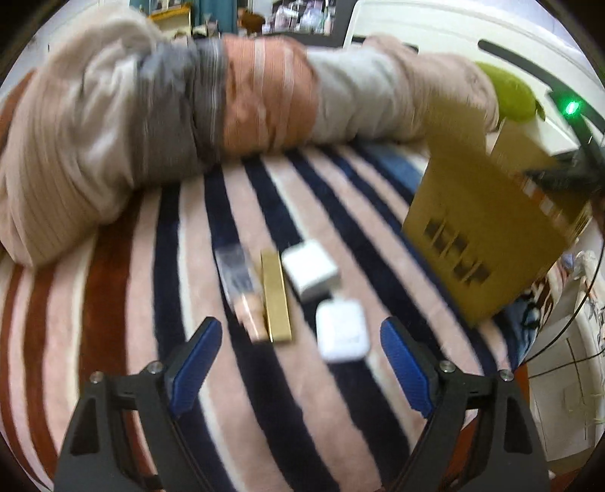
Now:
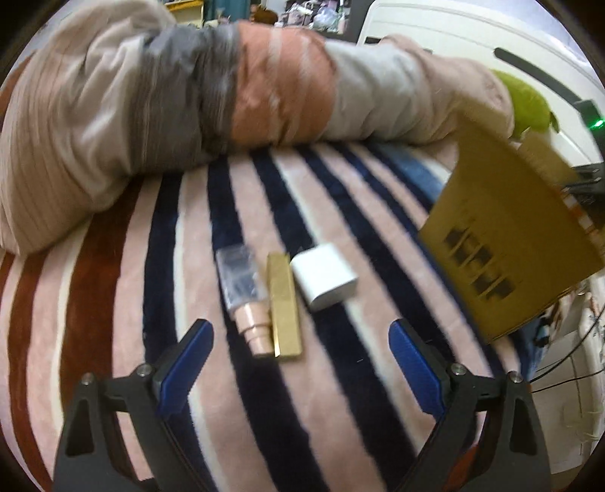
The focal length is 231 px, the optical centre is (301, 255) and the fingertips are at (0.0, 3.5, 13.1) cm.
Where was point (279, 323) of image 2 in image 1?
[272, 311]
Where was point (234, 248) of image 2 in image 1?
[231, 249]
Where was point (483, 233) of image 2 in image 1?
[458, 223]
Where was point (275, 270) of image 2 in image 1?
[267, 265]
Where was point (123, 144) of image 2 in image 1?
[125, 161]
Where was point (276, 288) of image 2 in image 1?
[268, 281]
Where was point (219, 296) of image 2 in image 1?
[220, 291]
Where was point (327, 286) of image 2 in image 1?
[313, 277]
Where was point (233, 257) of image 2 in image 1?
[230, 256]
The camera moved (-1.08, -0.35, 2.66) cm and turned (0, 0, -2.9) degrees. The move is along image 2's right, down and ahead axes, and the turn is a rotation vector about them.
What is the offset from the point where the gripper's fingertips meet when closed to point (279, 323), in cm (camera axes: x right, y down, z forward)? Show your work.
Match in image 1: (272, 311)
Lens distortion: small
With the camera's turn undone = (272, 311) rotated by (0, 0, 2.9) degrees = (269, 309)
Shift in y = 309 - 323 = -14 px
Pixels from centre = 309 - 255 = 54 px
Depth = (focal length · move down - pixels from centre · move ahead) / shift = (231 · (-0.35) - 54 · 2.66) / (-14) = (-80.85 - 143.64) / (-14) = -224.49 / (-14) = 16.0 cm
Right of the camera ≈ -1.6 cm
Down from the camera ≈ 4.9 cm
From the fingertips = (right, down, depth) - fingertips = (-1.6, 4.9, 16.0) - (0.0, 3.5, 13.1) = (-1.6, 1.4, 2.9) cm
Would the fingertips close on that exact spot? no
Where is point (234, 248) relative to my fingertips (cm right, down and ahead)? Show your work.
Match in image 1: (231, 249)
Lens distortion: small
With the camera's turn undone = (231, 249) rotated by (0, 0, 2.9) degrees = (231, 245)
Shift in x = 231 - 234 = -3 px, too small to triangulate
Depth by eye ≈ 18.8 cm
Right of the camera ≈ -5.6 cm
Down from the camera ≈ -0.6 cm
From the fingertips = (right, down, depth) - fingertips = (-5.6, -0.6, 18.8) - (0.0, 3.5, 13.1) = (-5.6, -4.1, 5.7) cm
Would the fingertips close on that exact spot? no
